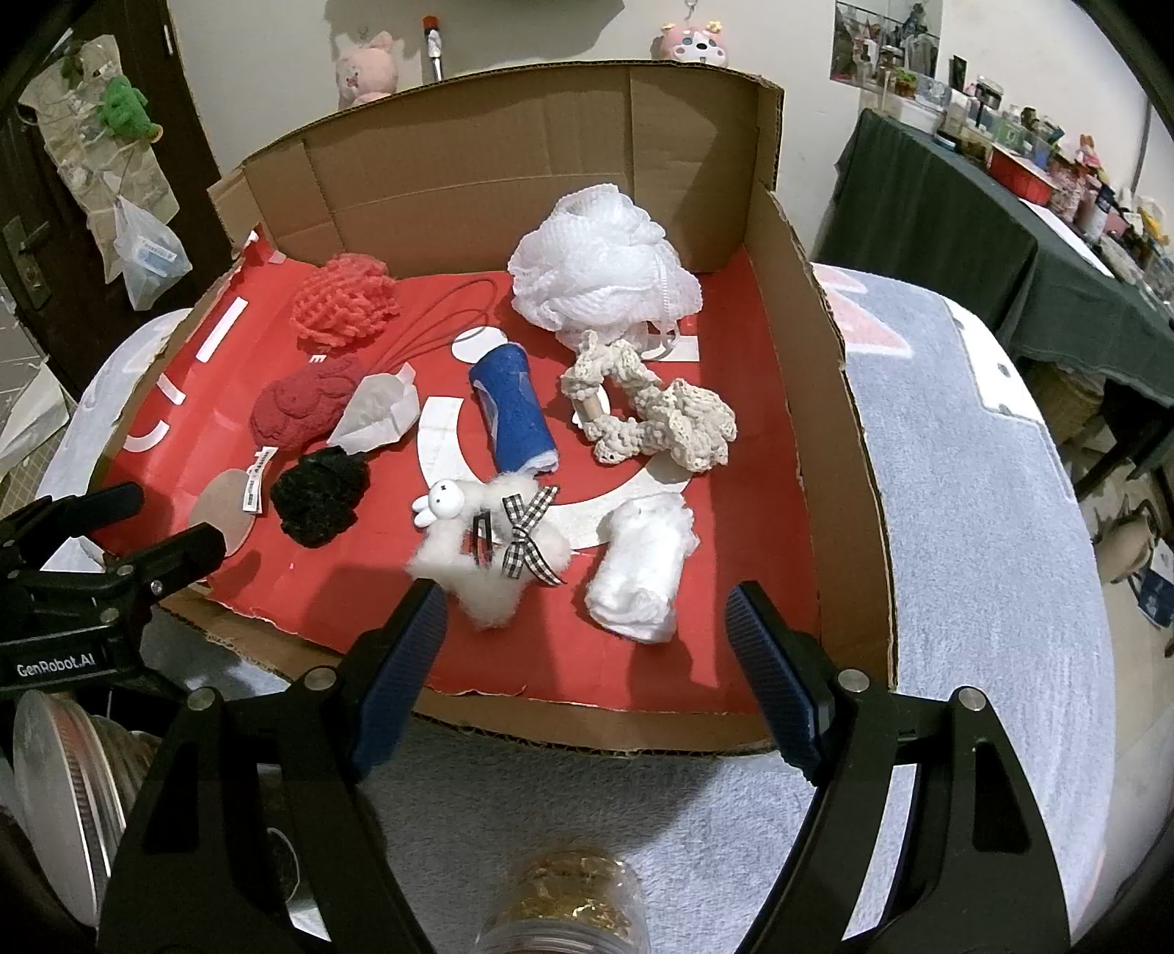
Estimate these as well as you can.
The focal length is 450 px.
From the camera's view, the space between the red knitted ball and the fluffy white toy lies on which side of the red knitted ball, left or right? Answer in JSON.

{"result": "right"}

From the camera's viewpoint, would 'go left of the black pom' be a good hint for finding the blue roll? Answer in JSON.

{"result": "no"}

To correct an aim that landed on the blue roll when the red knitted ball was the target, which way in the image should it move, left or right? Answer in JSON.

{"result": "left"}

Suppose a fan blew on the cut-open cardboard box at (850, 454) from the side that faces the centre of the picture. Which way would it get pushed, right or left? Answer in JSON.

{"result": "right"}

